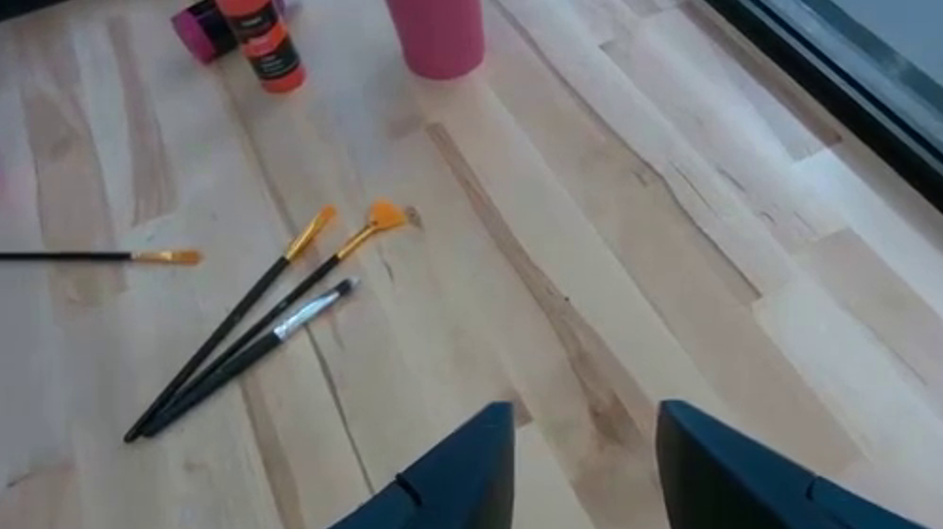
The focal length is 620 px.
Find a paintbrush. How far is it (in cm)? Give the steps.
Pixel: (265, 344)
Edge pixels: (145, 431), (355, 279)
Apparent size = √((355 - 145)² + (431 - 279)²) = 259 px
True size ≈ 13.4 cm
Depth = focal length · true size / apparent size = 620 · 13.4 / 259 = 32.1 cm
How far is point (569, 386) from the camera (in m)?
0.322
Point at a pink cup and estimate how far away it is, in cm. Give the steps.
Pixel: (454, 38)
Edge pixels: (399, 35), (482, 35)
Apparent size = 482 - 399 = 83 px
True size ≈ 5.7 cm
Depth = focal length · true size / apparent size = 620 · 5.7 / 83 = 42.6 cm
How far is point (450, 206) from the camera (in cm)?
38.4
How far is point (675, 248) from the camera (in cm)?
36.0
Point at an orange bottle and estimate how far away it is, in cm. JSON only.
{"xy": [286, 80], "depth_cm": 43.7}
